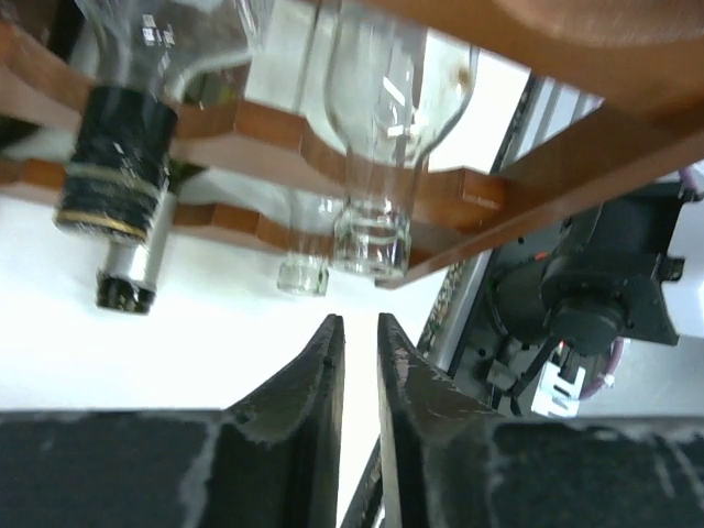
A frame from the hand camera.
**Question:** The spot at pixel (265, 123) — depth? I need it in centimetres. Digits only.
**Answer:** 17.8

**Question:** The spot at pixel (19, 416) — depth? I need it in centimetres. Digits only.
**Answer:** 3.6

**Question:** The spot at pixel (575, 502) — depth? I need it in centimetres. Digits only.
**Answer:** 3.1

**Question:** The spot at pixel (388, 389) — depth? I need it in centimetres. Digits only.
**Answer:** 9.2

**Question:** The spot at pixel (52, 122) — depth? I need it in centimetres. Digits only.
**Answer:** 17.9

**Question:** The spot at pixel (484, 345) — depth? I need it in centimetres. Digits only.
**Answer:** 35.4

